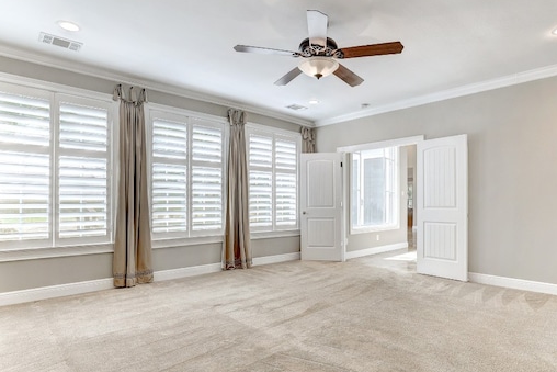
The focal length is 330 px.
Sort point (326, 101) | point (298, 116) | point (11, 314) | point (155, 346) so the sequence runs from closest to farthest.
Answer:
point (155, 346), point (11, 314), point (326, 101), point (298, 116)

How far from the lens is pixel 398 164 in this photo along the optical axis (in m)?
8.25

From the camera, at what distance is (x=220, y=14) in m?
3.12

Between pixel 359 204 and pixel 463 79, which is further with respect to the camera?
pixel 359 204

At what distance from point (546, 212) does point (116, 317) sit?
5180 millimetres

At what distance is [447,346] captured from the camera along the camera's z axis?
8.08 ft

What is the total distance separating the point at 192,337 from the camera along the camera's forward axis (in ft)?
9.32

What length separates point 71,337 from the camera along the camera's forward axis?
2.93 metres

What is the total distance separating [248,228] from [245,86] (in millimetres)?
2339

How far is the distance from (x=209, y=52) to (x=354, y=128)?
3374mm

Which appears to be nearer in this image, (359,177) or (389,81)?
(389,81)

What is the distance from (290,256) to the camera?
6.49m

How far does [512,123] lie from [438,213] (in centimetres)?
159

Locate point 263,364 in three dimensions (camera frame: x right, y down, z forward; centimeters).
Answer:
(-10, 127, 229)

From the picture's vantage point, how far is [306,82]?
4.70 meters

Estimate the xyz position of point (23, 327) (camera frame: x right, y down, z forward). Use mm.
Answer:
(-2345, 1318, 3206)

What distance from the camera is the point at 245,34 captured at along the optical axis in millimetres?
3456

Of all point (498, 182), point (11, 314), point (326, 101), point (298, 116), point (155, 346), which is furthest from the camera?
point (298, 116)

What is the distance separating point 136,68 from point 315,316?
384 cm

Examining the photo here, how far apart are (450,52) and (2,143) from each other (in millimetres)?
5128

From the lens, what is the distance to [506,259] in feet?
13.8

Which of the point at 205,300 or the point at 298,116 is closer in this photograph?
the point at 205,300

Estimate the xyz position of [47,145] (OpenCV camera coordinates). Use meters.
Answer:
(-2.73, -0.47, 4.21)
